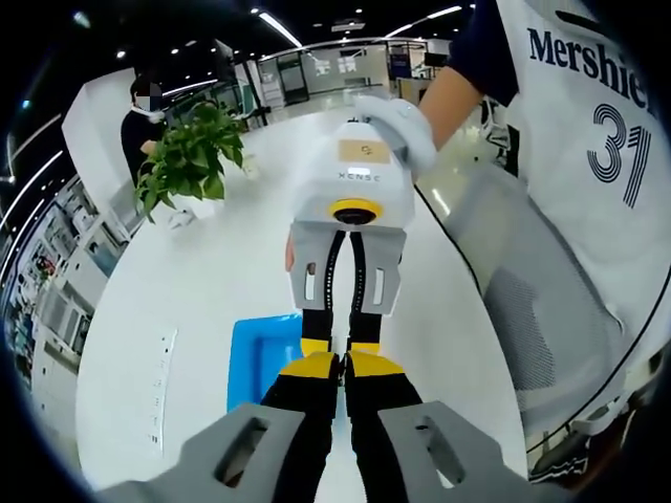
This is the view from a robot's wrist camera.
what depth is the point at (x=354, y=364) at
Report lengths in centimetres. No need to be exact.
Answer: 10
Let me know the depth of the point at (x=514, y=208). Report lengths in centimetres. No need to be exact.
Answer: 28
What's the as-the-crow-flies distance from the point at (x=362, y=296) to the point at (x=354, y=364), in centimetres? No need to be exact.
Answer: 6
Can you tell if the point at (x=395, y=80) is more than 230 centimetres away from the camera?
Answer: Yes
